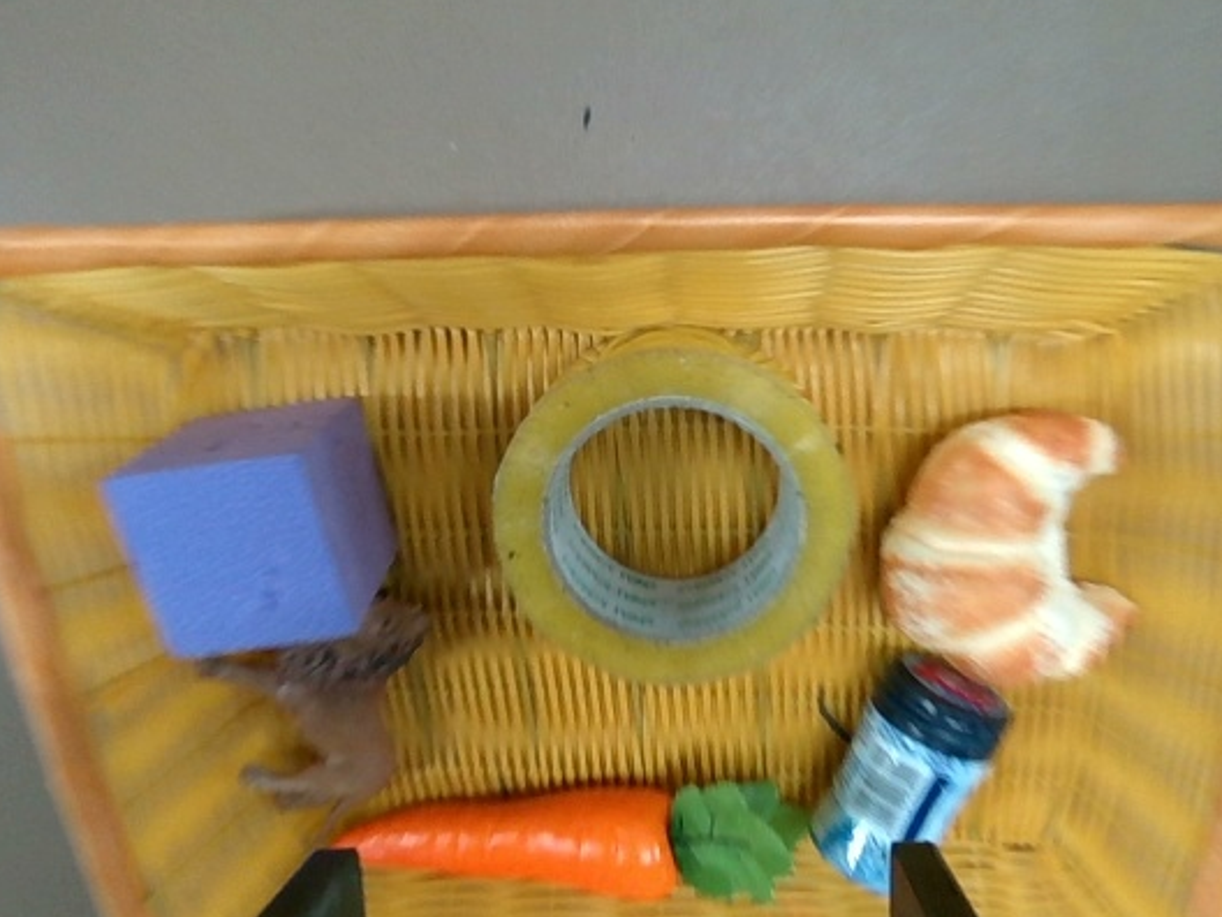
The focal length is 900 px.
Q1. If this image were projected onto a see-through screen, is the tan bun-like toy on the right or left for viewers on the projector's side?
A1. right

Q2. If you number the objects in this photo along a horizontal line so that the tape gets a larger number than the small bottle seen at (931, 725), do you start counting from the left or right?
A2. right

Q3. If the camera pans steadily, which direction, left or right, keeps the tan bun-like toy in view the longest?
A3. right

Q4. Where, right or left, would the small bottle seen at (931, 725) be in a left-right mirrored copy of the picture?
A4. left

